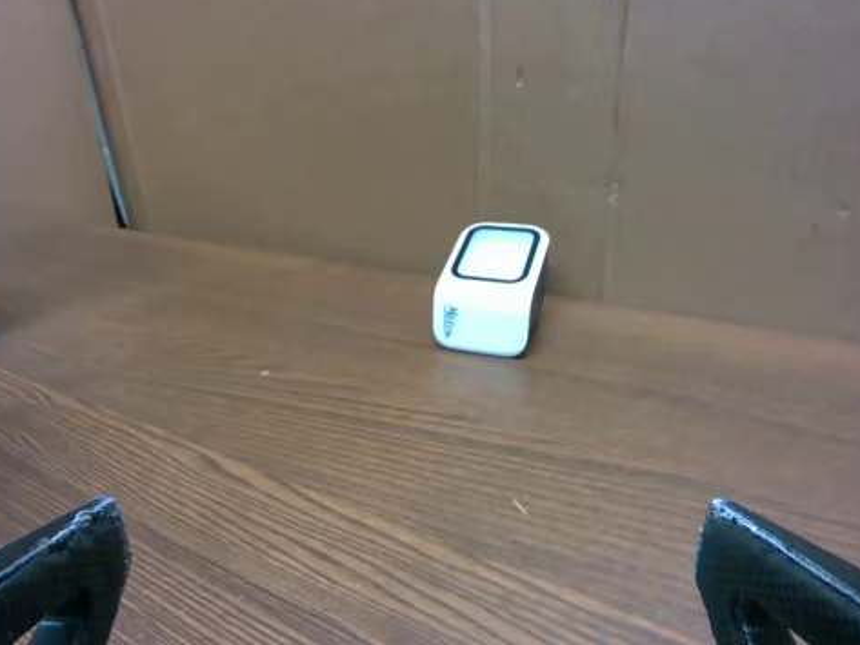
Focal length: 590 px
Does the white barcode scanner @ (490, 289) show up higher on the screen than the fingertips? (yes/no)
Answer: Yes
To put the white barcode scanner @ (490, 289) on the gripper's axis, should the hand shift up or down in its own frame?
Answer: Down
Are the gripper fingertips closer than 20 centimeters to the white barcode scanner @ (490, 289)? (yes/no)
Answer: No
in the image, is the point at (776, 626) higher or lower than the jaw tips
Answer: Lower
